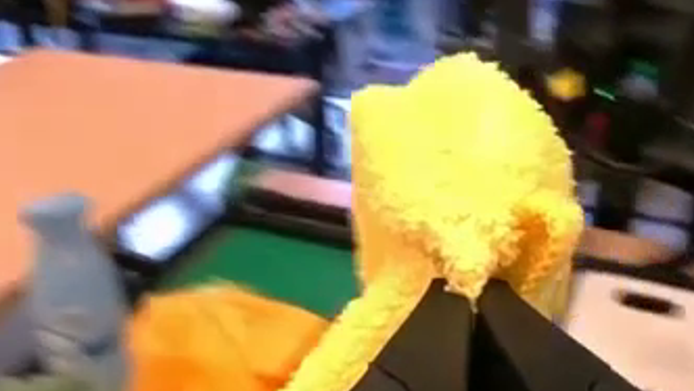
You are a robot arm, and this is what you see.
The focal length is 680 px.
Q1. Let me know whether pixel (536, 389) is farther from the camera than 1 in.
A. No B. Yes
A1. B

Q2. Farther one, pixel (53, 320) or the yellow towel at pixel (452, 210)?
A. the yellow towel at pixel (452, 210) B. pixel (53, 320)
A2. B

Q3. Report the depth value at pixel (463, 231).
A. 7 in B. 1 in C. 2 in D. 4 in
A3. D

Q4. Please give distance of pixel (642, 254) from the yellow towel at pixel (452, 210).
A. 60 in B. 30 in
A4. B

Q5. Which lies at the greater depth: pixel (429, 293) or pixel (684, 176)?
A. pixel (684, 176) B. pixel (429, 293)
A5. A

